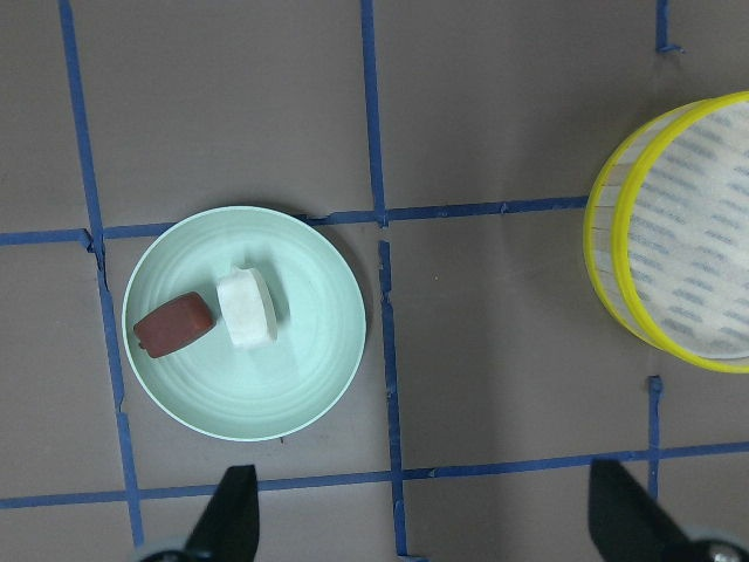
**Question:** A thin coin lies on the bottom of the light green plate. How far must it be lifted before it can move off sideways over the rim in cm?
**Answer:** around 2.4 centimetres

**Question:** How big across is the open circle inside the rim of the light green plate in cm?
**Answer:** around 19.1 centimetres

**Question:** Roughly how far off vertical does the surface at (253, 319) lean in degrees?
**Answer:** around 80 deg

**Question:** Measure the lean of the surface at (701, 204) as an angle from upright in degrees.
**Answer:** around 88 deg

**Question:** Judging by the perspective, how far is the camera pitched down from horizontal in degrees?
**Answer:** around 82 deg

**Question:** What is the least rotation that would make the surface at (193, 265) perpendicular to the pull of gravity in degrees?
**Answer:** around 12 deg

